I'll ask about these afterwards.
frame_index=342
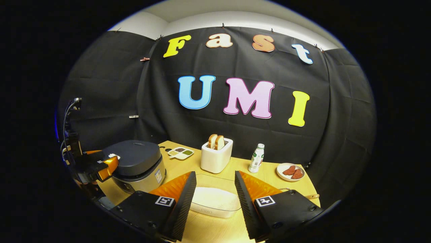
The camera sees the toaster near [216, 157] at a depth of 0.521 m.
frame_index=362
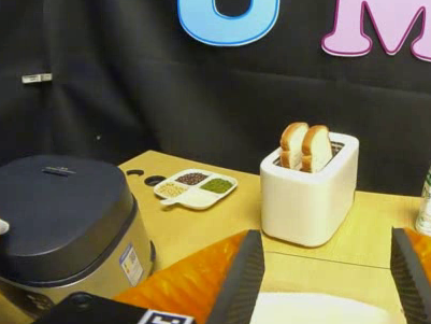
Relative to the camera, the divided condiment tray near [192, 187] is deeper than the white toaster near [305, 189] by 0.265 m.
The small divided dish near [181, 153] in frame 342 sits 0.708 m from the camera.
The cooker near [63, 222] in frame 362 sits 0.342 m from the camera.
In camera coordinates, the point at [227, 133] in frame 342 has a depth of 0.860 m.
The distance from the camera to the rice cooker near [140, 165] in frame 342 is 0.244 m.
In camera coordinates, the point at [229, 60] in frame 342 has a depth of 0.746 m.
